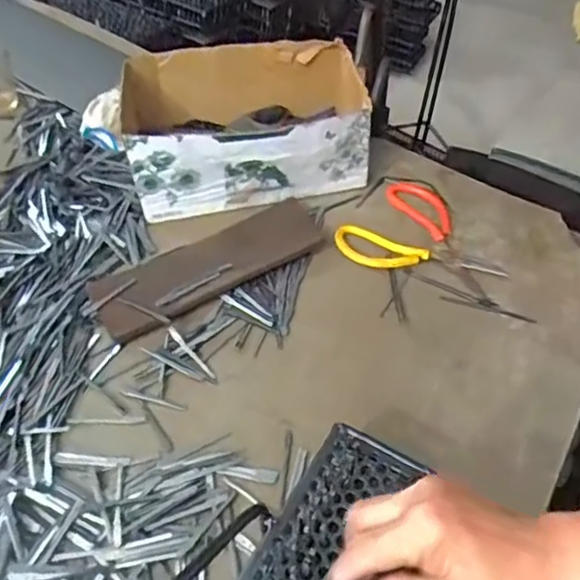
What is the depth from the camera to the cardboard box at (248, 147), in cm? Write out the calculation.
Edges: (121, 131), (370, 131)
Physical size across the view: about 31.4 cm
Apparent size = 370 - 121 = 249 px
Focal length: about 600 px
Distance from the camera = focal length * physical size / apparent size = 600 * 31.4 / 249 = 75.7 cm
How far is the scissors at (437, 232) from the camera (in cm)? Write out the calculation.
Edges: (343, 225), (506, 276)
Physical size across the view: about 19.7 cm
Apparent size = sqrt((506 - 343)^2 + (276 - 225)^2) = 171 px
Distance from the camera = focal length * physical size / apparent size = 600 * 19.7 / 171 = 69.1 cm
